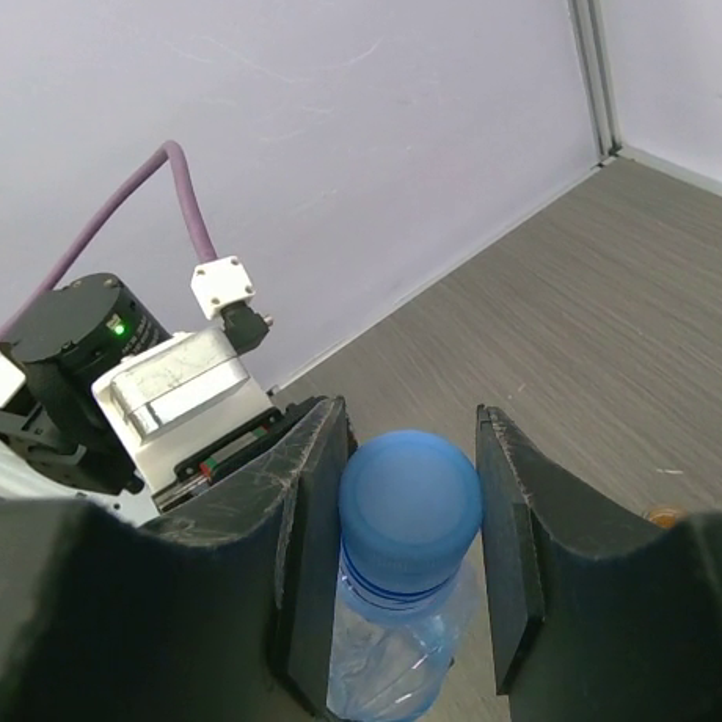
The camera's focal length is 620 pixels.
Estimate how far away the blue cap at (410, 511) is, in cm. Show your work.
True span ~ 3.3 cm
Opposite edges: (410, 430), (410, 594)
Span in pixels = 594 - 430 = 164 px
Depth = focal length * true span / span in pixels = 620 * 3.3 / 164 = 12.5 cm
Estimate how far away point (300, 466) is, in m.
0.100
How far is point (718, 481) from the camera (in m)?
0.546
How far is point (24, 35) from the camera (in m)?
0.578
